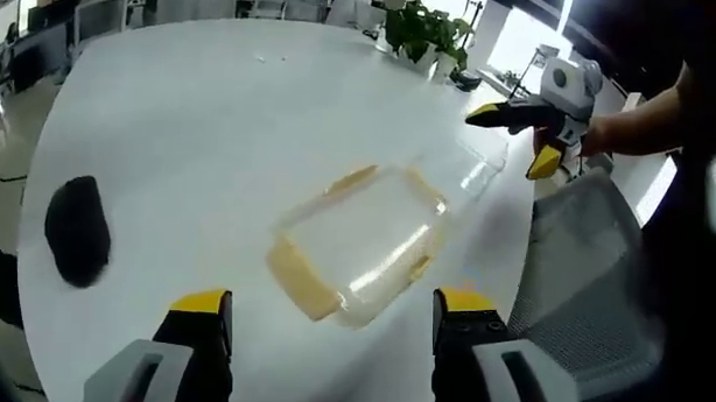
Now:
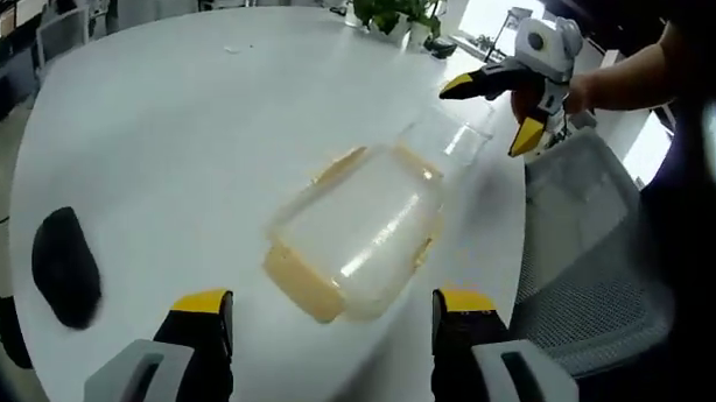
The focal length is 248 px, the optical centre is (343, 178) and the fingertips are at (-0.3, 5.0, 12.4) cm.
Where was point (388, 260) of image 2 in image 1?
[386, 271]
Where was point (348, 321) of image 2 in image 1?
[339, 324]
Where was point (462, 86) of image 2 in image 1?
[487, 114]
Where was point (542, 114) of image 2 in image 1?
[561, 144]
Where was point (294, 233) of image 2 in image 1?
[300, 236]
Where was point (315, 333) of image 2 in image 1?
[308, 331]
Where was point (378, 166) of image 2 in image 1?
[387, 185]
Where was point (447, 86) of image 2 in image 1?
[471, 114]
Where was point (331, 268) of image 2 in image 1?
[330, 272]
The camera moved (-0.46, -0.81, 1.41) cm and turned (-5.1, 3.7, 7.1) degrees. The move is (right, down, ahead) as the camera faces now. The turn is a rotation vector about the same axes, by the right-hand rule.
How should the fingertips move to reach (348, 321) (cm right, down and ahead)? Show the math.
In image 1: (339, 324)
Lens distortion: noticeable, but triangulation still works here
With the camera's turn undone = (339, 324) rotated by (5.1, -3.7, -7.1) degrees = (339, 296)
Parallax in y = 296 - 321 = -25 px
Pixels from centre = 296 - 178 = 118 px
Depth = (focal length * move down - pixels from centre * move ahead) / parallax = (248 * (-0.81) - 118 * 1.41) / (-25) = (-200.88 - 166.38) / (-25) = -367.26 / (-25) = 14.7 cm
Right of the camera ~ 0.3 cm
Down from the camera ~ 9.6 cm
From the fingertips = (right, down, depth) - fingertips = (0.3, 9.6, 14.7) - (-0.3, 5.0, 12.4) = (0.6, 4.6, 2.3) cm
Would the fingertips close on that exact spot? no
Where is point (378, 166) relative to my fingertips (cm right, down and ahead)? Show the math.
In image 1: (387, 185)
Lens distortion: small
With the camera's turn undone = (387, 185) rotated by (5.1, -3.7, -7.1) degrees = (370, 159)
Parallax in x = 370 - 378 = -8 px, too small to triangulate
Depth ~ 26.6 cm
Right of the camera = (x - centre x) * depth / focal length = (378 - 343) * 26.6 / 248 = 3.8 cm
Down from the camera = (y - centre y) * depth / focal length = (166 - 178) * 26.6 / 248 = -1.3 cm
From the fingertips = (right, down, depth) - fingertips = (3.8, -1.3, 26.6) - (-0.3, 5.0, 12.4) = (4.1, -6.3, 14.2) cm
Would the fingertips close on that exact spot? no
